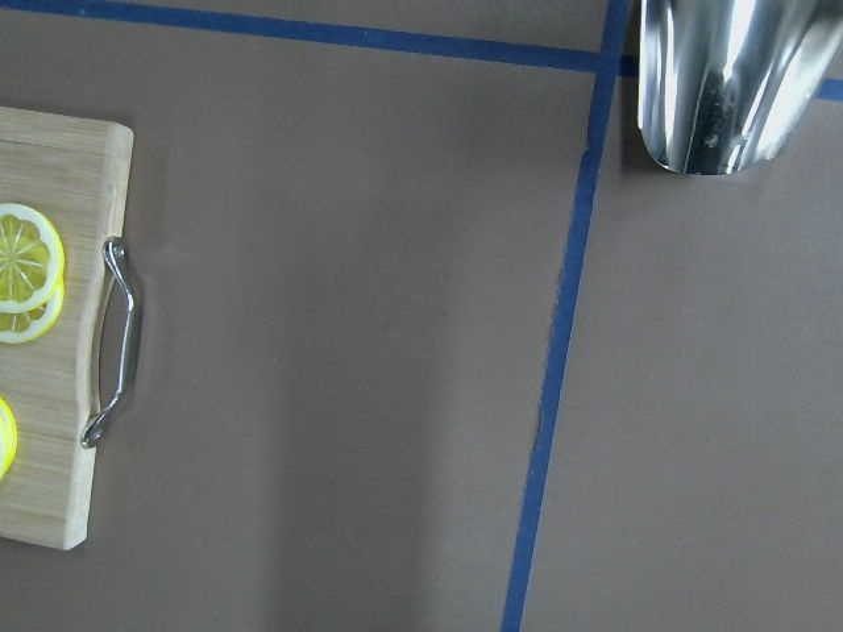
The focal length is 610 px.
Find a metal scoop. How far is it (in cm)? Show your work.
Pixel: (723, 79)
Edge pixels: (639, 87), (818, 87)
Span in the image = 818 - 639 = 179 px
Actual span: about 8.3 cm
Depth = focal length * actual span / span in the image = 610 * 8.3 / 179 = 28.3 cm
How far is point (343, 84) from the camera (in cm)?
32.7
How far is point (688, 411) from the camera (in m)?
0.320
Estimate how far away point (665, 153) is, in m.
0.304
